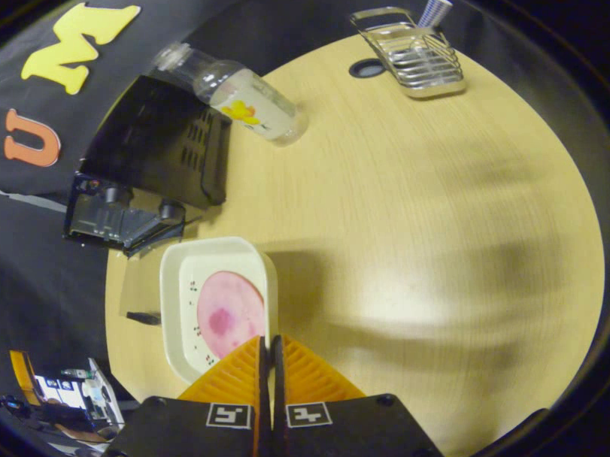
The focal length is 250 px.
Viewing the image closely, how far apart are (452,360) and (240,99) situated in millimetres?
302

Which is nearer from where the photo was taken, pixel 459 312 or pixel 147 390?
pixel 459 312

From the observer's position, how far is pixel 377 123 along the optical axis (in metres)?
0.219

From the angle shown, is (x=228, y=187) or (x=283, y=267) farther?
(x=228, y=187)

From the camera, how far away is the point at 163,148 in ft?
0.815

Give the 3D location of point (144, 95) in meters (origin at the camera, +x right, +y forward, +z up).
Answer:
(-0.216, 0.238, 0.227)

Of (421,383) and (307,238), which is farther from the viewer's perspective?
(307,238)

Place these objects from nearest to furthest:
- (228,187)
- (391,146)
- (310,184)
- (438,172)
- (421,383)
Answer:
(421,383) → (438,172) → (391,146) → (310,184) → (228,187)

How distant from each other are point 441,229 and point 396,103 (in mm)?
158

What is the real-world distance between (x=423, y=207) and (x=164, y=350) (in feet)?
1.511

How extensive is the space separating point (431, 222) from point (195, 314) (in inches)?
8.48

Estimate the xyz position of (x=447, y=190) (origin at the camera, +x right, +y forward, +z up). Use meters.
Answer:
(0.115, 0.167, 0.035)

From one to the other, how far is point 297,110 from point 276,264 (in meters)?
0.197

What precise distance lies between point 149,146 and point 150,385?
1.777 ft

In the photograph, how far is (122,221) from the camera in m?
0.419

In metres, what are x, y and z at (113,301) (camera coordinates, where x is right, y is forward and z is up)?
(-0.628, 0.578, -0.273)

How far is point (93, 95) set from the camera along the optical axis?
1.026 feet

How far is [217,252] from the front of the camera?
0.596 feet

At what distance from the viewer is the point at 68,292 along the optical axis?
0.696m

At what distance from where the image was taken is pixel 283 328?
0.688 feet

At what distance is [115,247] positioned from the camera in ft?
1.400

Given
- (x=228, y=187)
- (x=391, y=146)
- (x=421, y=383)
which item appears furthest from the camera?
(x=228, y=187)

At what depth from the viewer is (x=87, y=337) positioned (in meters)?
0.836
